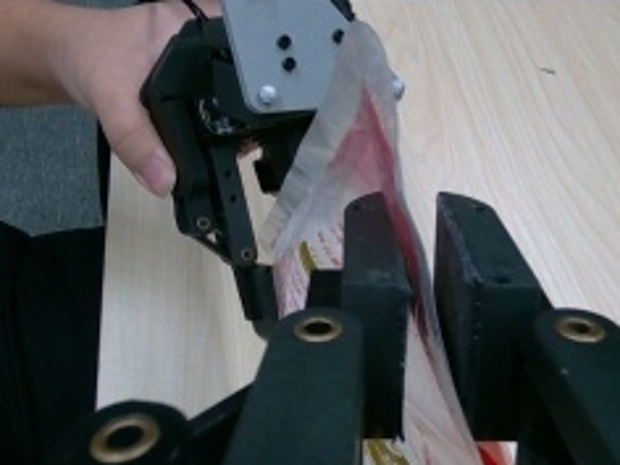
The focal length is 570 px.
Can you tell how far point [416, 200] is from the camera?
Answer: 42.2 centimetres
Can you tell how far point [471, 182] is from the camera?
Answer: 43.3 centimetres
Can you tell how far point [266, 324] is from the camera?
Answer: 25.1 centimetres
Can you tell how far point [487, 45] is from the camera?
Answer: 51.6 centimetres
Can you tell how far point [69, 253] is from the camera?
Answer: 48.0 centimetres
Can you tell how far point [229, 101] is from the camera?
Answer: 21.7 centimetres
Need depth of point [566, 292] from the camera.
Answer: 38.6 centimetres
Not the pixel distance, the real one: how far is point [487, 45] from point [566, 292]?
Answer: 25.4 centimetres
